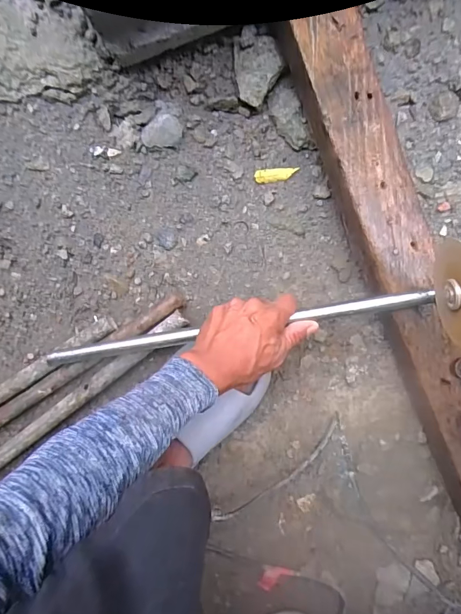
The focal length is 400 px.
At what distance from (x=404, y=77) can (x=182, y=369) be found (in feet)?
1.488

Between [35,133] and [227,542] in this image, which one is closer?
[35,133]

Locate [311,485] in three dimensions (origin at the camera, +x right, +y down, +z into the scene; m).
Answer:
(0.108, 0.238, 0.533)

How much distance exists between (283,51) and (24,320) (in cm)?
45.7

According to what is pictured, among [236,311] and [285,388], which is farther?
[285,388]

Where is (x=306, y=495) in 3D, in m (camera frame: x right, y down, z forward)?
(0.102, 0.252, 0.534)

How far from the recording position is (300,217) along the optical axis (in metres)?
0.520

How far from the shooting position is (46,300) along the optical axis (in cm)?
51.6

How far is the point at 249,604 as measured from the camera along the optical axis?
53.8 cm

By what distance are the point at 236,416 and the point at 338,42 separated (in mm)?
435

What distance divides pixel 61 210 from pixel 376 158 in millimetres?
384

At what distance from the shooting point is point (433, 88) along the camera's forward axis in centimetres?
50.4

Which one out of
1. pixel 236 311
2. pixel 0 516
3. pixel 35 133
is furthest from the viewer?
pixel 35 133

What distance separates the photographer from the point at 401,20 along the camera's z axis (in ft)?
1.601

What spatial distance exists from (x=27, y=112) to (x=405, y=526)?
2.317 ft

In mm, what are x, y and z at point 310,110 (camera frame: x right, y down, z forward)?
(92, -225, 457)

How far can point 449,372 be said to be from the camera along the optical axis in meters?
0.476

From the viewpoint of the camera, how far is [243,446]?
533 millimetres

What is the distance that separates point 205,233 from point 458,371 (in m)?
0.352

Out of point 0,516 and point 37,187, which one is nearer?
point 0,516

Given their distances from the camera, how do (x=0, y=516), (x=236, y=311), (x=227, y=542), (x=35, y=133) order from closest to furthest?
(x=0, y=516) < (x=236, y=311) < (x=35, y=133) < (x=227, y=542)

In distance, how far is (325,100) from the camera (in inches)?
17.03

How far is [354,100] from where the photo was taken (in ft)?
1.438
